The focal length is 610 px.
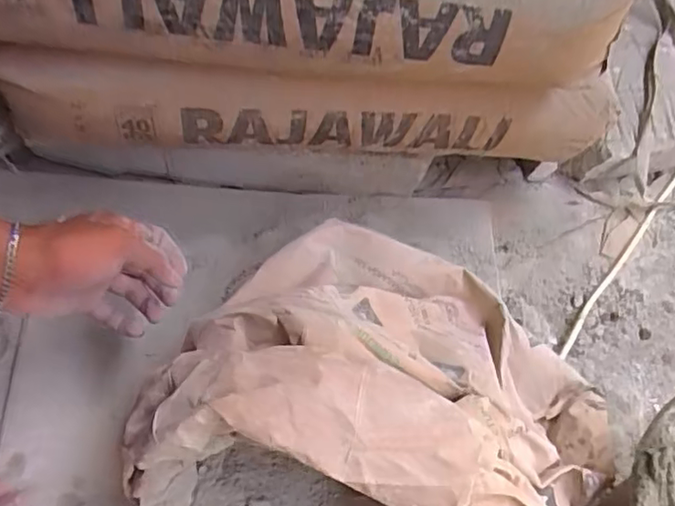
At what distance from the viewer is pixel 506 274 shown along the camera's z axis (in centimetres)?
69.4

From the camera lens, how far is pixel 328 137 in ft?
1.905

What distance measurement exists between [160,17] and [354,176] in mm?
275

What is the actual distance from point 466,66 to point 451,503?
329 millimetres

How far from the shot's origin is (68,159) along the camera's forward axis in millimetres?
658

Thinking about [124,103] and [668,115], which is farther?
[668,115]

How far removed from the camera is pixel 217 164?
66.4cm

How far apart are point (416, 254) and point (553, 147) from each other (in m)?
0.199

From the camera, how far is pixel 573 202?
2.450 feet

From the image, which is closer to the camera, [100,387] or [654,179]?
[100,387]

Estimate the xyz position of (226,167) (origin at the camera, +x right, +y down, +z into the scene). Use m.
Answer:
(-0.119, -0.088, 0.666)

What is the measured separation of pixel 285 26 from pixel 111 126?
18.6cm

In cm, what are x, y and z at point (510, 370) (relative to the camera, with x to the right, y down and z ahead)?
(15.1, 10.5, 53.7)

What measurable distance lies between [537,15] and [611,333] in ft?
1.217

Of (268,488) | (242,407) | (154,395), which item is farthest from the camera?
(268,488)

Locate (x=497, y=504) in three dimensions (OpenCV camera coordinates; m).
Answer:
(0.094, 0.148, 0.348)

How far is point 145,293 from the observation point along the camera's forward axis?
0.503 m

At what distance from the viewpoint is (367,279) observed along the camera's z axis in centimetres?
53.6

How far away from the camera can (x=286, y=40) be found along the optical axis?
0.476 m

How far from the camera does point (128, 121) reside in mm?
541

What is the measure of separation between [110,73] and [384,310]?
0.289 meters

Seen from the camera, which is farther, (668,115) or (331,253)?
(668,115)

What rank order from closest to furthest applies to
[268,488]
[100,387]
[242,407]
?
1. [242,407]
2. [268,488]
3. [100,387]
